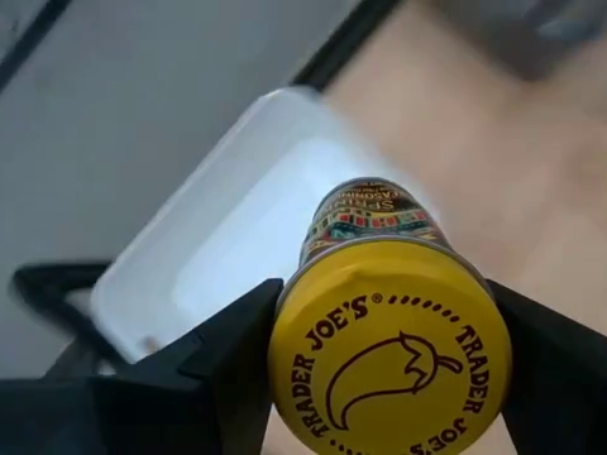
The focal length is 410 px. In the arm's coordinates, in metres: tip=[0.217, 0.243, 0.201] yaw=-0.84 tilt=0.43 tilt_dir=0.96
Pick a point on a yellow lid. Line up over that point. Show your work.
Yellow lid: pixel (391, 345)
Going straight down, the gripper lands at: (380, 302)
Offset right in the picture ~ 0.002 m
Offset up in the picture ~ -0.004 m
Picture right, in the arm's axes = (cos(yaw), sin(yaw)) = (cos(-0.84), sin(-0.84)) = (0.667, -0.745)
Picture up, in the arm's axes = (-sin(yaw), cos(yaw)) = (0.745, 0.667)
Move = offset right * picture right + offset up * picture up = 0.002 * (0.667, -0.745) + (-0.004) * (0.745, 0.667) = (-0.002, -0.004) m
Target = tip + move = (0.217, 0.243) + (-0.002, -0.004) = (0.215, 0.239) m
Length of the move = sqrt((-0.002)**2 + (-0.004)**2) = 0.004 m
Lined up before the move (within 0.02 m)? 0.004 < 0.02, so yes
